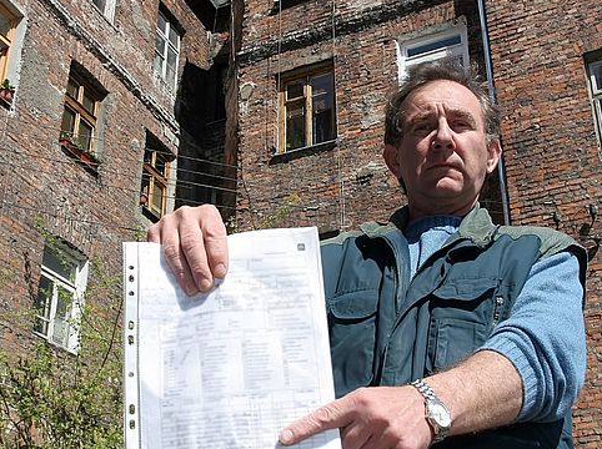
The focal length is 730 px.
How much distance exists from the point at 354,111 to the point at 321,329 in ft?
37.6

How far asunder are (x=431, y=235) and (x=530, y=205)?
27.1 feet

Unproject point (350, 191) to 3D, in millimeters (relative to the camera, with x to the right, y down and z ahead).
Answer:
(807, -527, 12138)

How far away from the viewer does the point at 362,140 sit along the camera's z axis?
1247cm

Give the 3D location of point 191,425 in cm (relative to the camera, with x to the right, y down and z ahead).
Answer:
(-24, 44, 155)

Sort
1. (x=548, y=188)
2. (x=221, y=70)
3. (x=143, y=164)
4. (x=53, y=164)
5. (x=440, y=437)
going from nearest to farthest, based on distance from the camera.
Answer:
1. (x=440, y=437)
2. (x=548, y=188)
3. (x=53, y=164)
4. (x=143, y=164)
5. (x=221, y=70)

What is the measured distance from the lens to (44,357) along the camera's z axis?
964cm

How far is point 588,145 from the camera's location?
10.1 metres

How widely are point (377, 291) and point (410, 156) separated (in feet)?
1.69

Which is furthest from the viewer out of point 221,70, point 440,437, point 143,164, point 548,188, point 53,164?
point 221,70

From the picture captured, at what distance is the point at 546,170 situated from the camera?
10156 mm

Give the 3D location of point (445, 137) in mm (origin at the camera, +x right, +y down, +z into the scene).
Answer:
(431, -255, 2233)

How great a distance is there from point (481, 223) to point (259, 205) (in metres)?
10.8

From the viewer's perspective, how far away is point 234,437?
4.95 feet

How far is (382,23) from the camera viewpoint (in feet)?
44.1

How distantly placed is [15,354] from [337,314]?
933 cm

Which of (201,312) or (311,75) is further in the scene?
(311,75)

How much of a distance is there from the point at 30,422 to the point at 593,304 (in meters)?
7.40

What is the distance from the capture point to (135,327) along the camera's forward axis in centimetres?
167

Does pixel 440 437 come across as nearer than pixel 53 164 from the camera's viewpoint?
Yes

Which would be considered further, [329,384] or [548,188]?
[548,188]

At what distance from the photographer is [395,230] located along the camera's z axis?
2194 millimetres

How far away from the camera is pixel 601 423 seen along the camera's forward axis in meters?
8.39
